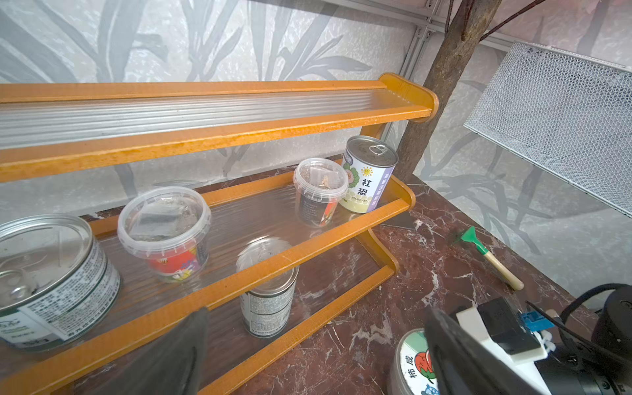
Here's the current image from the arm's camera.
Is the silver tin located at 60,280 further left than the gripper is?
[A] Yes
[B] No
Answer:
A
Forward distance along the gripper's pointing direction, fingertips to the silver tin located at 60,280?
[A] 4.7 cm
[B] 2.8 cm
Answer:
A
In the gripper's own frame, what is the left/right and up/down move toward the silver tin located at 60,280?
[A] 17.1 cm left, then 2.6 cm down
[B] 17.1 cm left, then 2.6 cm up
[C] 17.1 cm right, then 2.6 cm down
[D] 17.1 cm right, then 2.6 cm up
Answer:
A
